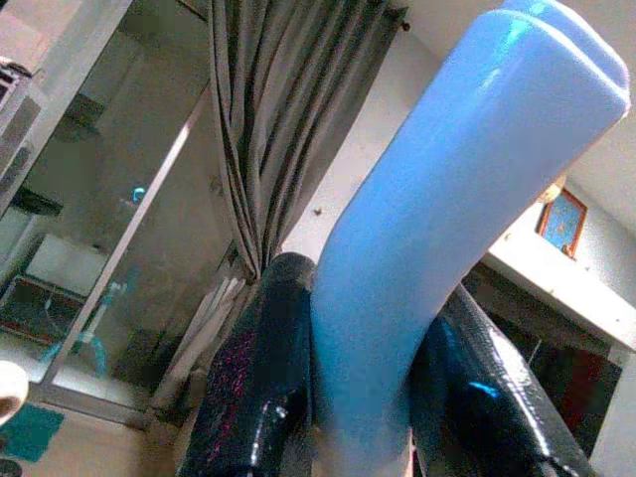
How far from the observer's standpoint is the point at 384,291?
0.201 ft

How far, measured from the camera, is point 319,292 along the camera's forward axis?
67 mm

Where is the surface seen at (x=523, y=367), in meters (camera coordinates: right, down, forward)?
(0.029, 0.019, 0.058)

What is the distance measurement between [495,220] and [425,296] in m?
0.01

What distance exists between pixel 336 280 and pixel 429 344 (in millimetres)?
18

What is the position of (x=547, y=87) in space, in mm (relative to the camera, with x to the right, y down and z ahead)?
(32, -20, 56)

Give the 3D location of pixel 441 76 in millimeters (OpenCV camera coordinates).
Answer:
(19, -24, 61)

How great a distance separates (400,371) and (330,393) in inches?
0.50

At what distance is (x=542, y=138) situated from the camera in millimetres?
57

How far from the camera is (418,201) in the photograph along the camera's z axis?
58 millimetres

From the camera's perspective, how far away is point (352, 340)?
0.212 feet

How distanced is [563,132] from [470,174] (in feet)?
0.05

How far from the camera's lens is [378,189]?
6.2cm

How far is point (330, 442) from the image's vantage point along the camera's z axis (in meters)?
0.07

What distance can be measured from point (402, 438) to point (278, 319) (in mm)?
38

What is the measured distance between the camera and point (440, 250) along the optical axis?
0.06 meters

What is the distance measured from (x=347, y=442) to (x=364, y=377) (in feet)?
0.05

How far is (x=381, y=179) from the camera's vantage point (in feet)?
0.20
